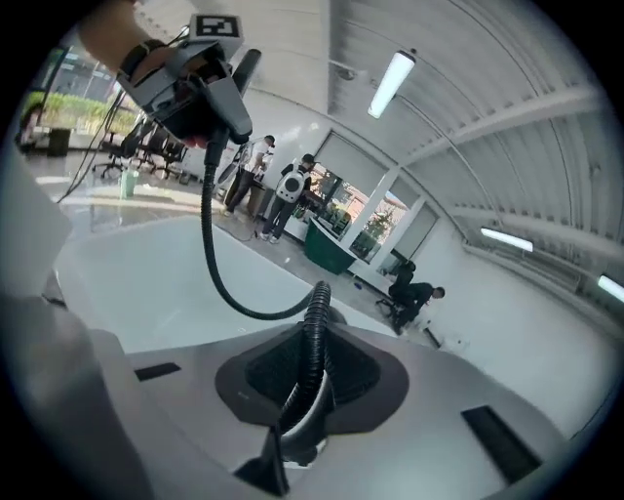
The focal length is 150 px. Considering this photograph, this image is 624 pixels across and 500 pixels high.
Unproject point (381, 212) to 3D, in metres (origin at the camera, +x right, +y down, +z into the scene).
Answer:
(1.561, -0.936, 3.245)

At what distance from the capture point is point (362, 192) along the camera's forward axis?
10.273 feet

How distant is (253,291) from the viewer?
75.4 centimetres

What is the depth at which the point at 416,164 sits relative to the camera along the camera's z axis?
2444 millimetres

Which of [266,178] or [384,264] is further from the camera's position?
[384,264]

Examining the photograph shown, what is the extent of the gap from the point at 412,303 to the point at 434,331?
1788 mm

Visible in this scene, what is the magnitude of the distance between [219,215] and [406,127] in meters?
3.510

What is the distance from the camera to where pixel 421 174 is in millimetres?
2605

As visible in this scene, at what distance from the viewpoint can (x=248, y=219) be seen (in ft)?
9.351

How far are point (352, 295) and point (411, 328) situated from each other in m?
1.794

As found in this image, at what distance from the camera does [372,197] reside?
305.0 cm

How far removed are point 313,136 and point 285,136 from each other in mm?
620

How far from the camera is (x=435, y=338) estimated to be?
278.4 cm

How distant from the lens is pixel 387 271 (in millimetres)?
3762

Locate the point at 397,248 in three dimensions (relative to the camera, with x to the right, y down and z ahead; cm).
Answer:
(211.1, -8.8, 351.8)

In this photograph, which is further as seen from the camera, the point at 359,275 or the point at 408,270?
the point at 359,275

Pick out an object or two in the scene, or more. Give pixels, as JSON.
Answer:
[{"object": "ribbed hose", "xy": [312, 332]}]

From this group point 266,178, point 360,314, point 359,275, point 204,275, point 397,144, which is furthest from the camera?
point 359,275
